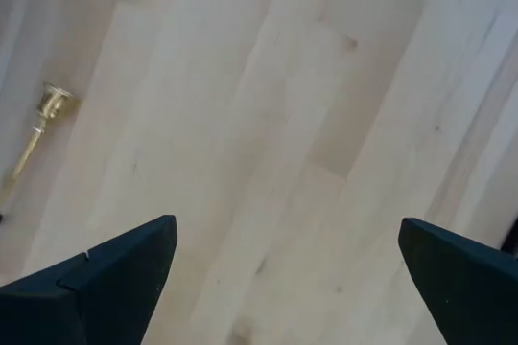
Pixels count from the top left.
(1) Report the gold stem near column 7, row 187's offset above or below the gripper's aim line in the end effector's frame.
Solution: down 6.5 centimeters
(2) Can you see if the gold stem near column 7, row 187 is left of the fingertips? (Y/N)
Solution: Y
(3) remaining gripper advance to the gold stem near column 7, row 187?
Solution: 19.7 centimeters
